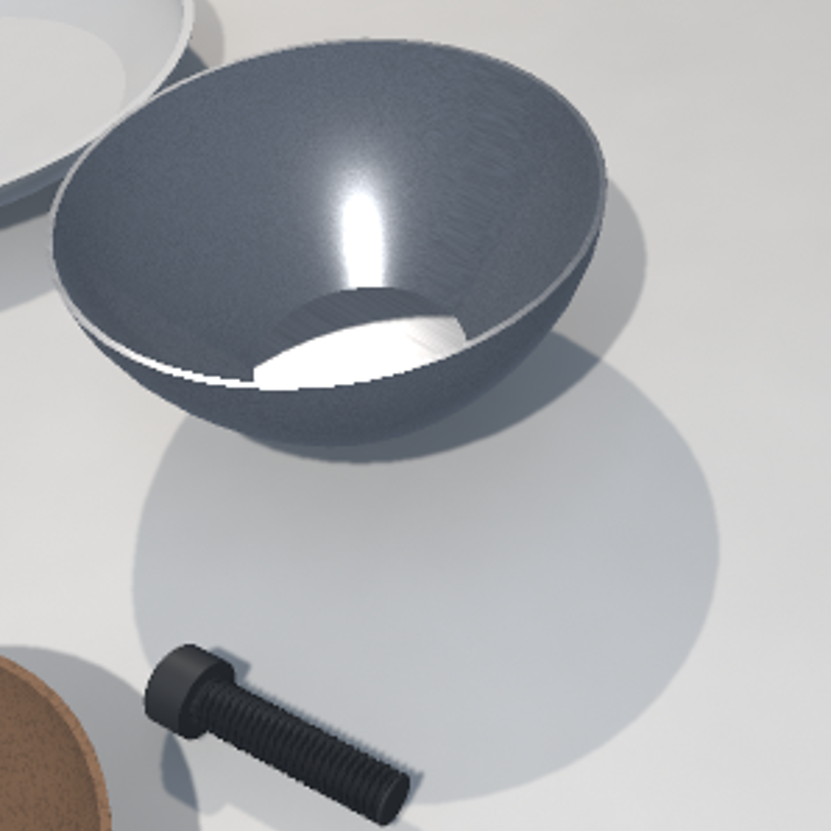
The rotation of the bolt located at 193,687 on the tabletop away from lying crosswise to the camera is 32°.
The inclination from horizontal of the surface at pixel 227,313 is 46°.
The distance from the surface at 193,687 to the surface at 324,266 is 0.146m.
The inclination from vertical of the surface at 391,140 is 31°.
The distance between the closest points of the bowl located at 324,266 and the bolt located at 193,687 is 0.049m.
